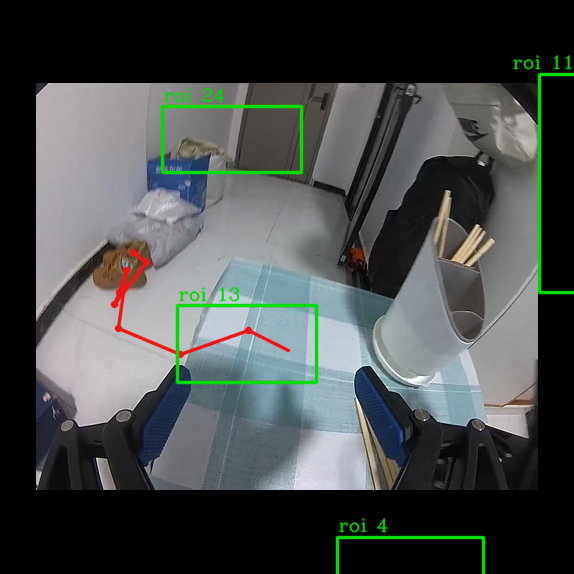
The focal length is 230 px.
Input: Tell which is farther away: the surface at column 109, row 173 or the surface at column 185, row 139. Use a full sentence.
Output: Of the surface at column 109, row 173 and the surface at column 185, row 139, the more remote from the camera is the surface at column 185, row 139.
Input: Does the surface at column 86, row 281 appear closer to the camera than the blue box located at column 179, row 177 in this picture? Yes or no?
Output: Yes
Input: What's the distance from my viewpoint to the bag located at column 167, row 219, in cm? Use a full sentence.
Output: The bag located at column 167, row 219 appears at a camera distance of 89.9 centimeters.
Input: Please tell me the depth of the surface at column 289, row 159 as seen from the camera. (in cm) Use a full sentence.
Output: The camera is separated from the surface at column 289, row 159 by 211.1 centimeters.
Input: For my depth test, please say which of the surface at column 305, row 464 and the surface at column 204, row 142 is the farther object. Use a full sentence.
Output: Between the surface at column 305, row 464 and the surface at column 204, row 142, the more distant from the lens is the surface at column 204, row 142.
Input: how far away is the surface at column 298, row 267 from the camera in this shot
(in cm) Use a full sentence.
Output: The picture puts the surface at column 298, row 267 at a depth of 106.8 centimeters.
